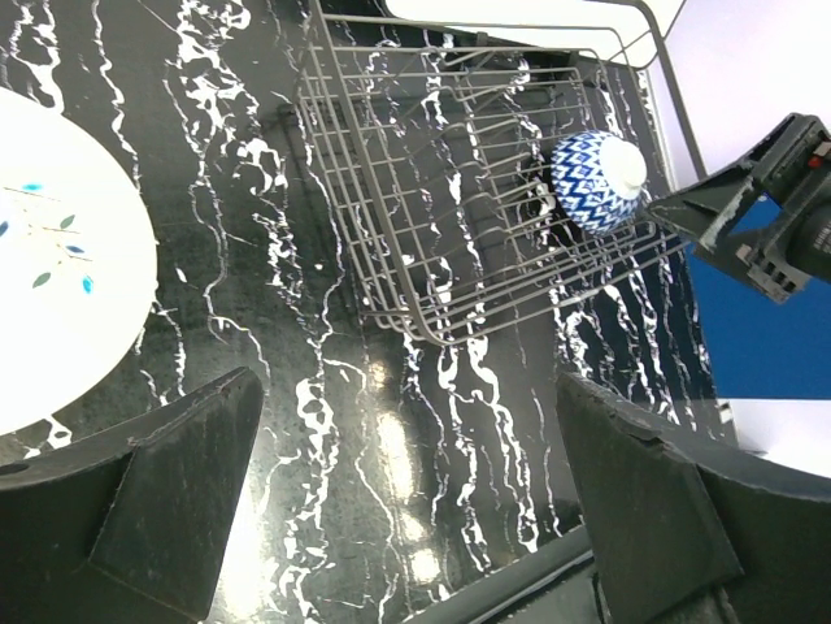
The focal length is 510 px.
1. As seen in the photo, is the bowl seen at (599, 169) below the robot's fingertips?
No.
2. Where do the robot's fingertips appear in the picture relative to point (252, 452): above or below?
In the picture, the robot's fingertips are above point (252, 452).
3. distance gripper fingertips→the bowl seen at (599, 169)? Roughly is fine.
Distance is 437 mm.
